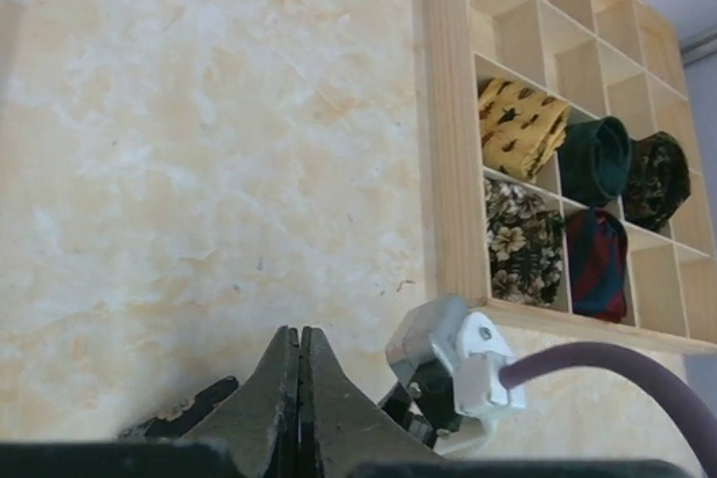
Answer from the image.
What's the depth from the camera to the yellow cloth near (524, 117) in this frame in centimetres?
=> 49.8 cm.
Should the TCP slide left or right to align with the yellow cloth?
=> Right.
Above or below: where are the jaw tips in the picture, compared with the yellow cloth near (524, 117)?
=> Below.
